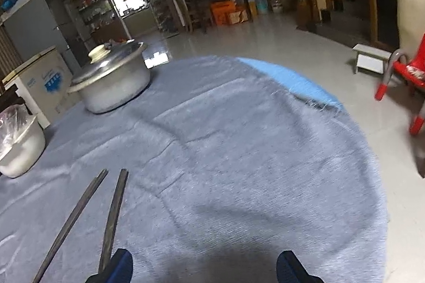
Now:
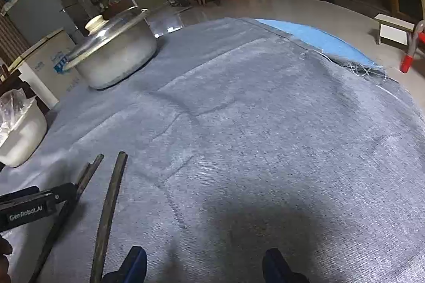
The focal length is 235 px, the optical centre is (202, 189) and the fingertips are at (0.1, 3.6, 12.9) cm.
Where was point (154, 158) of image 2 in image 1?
[151, 174]
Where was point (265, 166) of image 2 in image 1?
[238, 181]
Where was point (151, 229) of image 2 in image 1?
[150, 227]
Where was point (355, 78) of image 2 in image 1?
[313, 113]
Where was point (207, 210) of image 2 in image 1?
[194, 212]
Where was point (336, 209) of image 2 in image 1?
[288, 209]
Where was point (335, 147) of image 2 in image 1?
[291, 167]
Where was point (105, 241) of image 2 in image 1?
[111, 238]
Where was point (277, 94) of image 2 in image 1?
[250, 126]
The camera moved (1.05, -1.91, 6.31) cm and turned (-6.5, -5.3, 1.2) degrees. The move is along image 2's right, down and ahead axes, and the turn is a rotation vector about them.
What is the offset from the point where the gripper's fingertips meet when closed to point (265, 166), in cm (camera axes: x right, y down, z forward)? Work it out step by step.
Match in image 1: (238, 181)
Lens distortion: small
Without the rotation = (238, 181) rotated by (6.5, 5.3, -1.2) degrees = (261, 153)
Disparity in y = 153 - 166 = -13 px
Pixels from centre = 153 - 189 = -36 px
Depth = (focal length * move down - pixels from centre * move ahead) / disparity = (235 * (-1.91) - (-36) * 6.31) / (-13) = (-448.85 - (-227.16)) / (-13) = -221.69 / (-13) = 17.1 cm
Right of the camera = (x - centre x) * depth / focal length = (265 - 202) * 17.1 / 235 = 4.6 cm
Down from the camera = (y - centre y) * depth / focal length = (166 - 189) * 17.1 / 235 = -1.7 cm
Offset = (right, down, depth) - fingertips = (4.6, -1.7, 17.1) - (0.1, 3.6, 12.9) = (4.5, -5.3, 4.2) cm
Between the fingers? no
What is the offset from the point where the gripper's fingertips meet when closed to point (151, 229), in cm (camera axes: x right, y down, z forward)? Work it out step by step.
Match in image 1: (150, 227)
Lens distortion: small
Without the rotation = (150, 227) rotated by (6.5, 5.3, -1.2) degrees = (173, 200)
Disparity in y = 200 - 229 = -29 px
Pixels from centre = 200 - 189 = 11 px
Depth = (focal length * move down - pixels from centre * move ahead) / disparity = (235 * (-1.91) - 11 * 6.31) / (-29) = (-448.85 - 69.41) / (-29) = -518.26 / (-29) = 17.9 cm
Right of the camera: about -4.0 cm
Down from the camera: about 3.2 cm
Offset = (right, down, depth) - fingertips = (-4.0, 3.2, 17.9) - (0.1, 3.6, 12.9) = (-4.1, -0.4, 5.0) cm
Between the fingers? no
